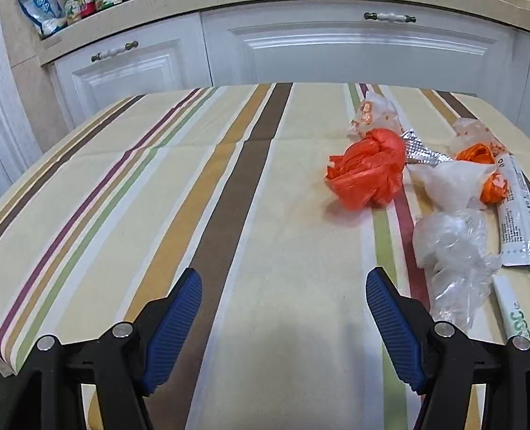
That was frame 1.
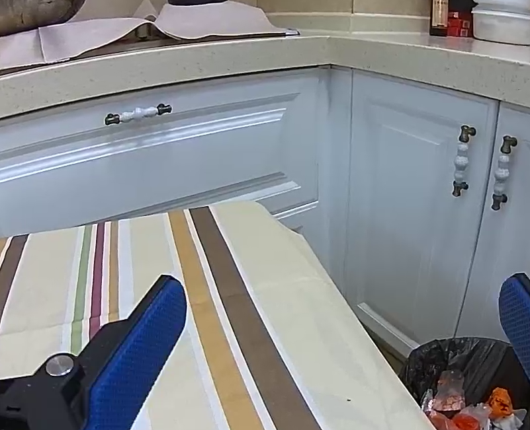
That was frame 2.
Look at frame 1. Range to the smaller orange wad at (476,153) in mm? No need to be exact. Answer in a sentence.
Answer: Along the camera's viewing axis, the smaller orange wad at (476,153) is 197 mm out.
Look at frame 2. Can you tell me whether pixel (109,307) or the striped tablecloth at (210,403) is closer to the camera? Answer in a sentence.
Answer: Depth-wise, of pixel (109,307) and the striped tablecloth at (210,403), the nearer is the striped tablecloth at (210,403).
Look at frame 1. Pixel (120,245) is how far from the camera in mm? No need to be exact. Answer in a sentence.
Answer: Seen from the camera, pixel (120,245) lies at a depth of 215 mm.
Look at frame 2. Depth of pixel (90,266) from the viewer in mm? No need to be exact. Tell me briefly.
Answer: Pixel (90,266) is at a depth of 470 mm.
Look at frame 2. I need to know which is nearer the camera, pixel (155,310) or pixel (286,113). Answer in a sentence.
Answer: Of pixel (155,310) and pixel (286,113), nearest the camera position is pixel (155,310).
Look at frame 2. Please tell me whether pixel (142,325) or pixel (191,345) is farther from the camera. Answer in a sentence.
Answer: Of pixel (142,325) and pixel (191,345), the one with the larger depth is pixel (191,345).
